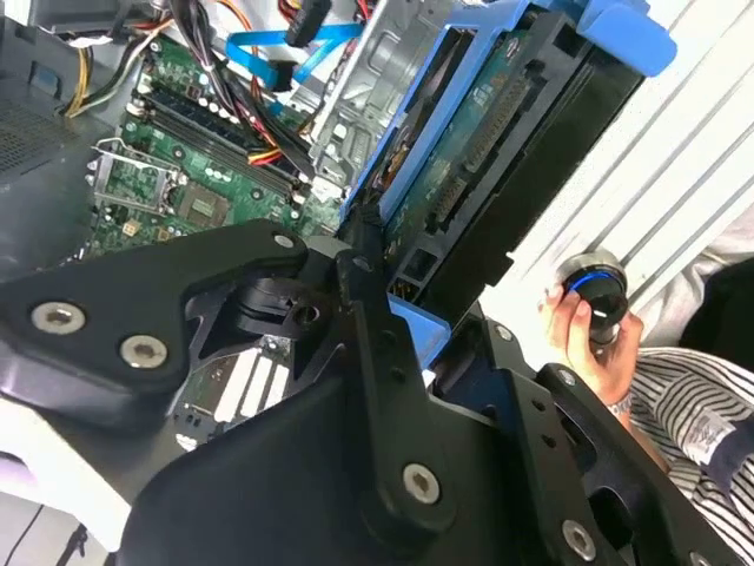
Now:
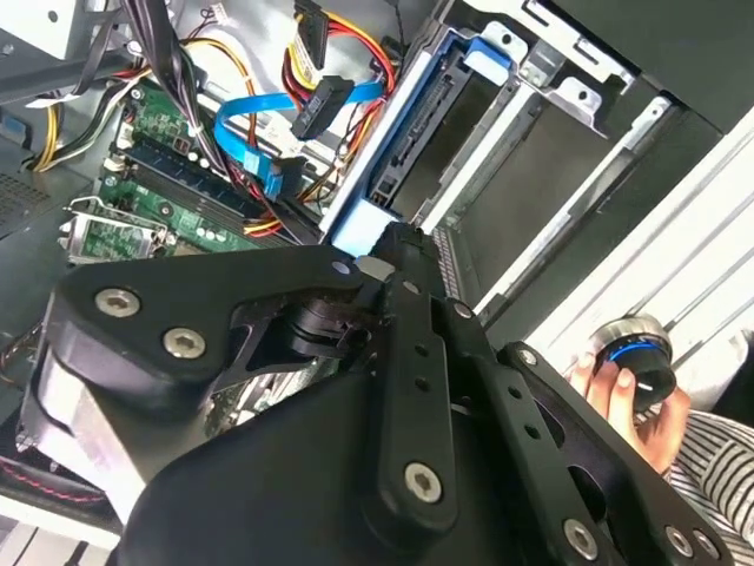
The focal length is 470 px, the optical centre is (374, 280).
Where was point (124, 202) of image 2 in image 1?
[142, 144]
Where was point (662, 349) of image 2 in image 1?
[617, 279]
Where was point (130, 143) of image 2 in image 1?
[149, 88]
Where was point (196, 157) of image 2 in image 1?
[206, 102]
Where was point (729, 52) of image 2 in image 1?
out of view
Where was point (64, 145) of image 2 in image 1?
[90, 94]
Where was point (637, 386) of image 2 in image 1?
[593, 314]
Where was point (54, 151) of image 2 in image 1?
[83, 98]
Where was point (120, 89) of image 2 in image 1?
[141, 41]
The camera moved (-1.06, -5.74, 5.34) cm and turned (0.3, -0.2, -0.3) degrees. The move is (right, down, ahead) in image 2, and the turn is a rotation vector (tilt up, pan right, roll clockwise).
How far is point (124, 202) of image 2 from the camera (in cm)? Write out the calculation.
Match in image 1: (142, 144)
Lens distortion: small
With the camera's turn undone = (142, 144) rotated by (-0.3, 0.2, 0.3) degrees = (145, 146)
Disparity in y = 146 − 202 = -56 px
Pixels from centre = 146 − 280 = -134 px
Depth = (focal length × move down − pixels from centre × move ahead) / disparity = (470 × (-5.74) − (-134) × 5.34) / (-56) = (-2697.8 − (-715.56)) / (-56) = -1982.24 / (-56) = 35.4 cm
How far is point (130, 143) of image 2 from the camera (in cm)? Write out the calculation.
Match in image 1: (149, 88)
Lens distortion: small
With the camera's turn undone = (149, 88) rotated by (-0.3, 0.2, 0.3) degrees = (152, 90)
Disparity in y = 90 − 143 = -53 px
Pixels from centre = 90 − 280 = -190 px
Depth = (focal length × move down − pixels from centre × move ahead) / disparity = (470 × (-5.74) − (-190) × 5.34) / (-53) = (-2697.8 − (-1014.6)) / (-53) = -1683.2 / (-53) = 31.8 cm
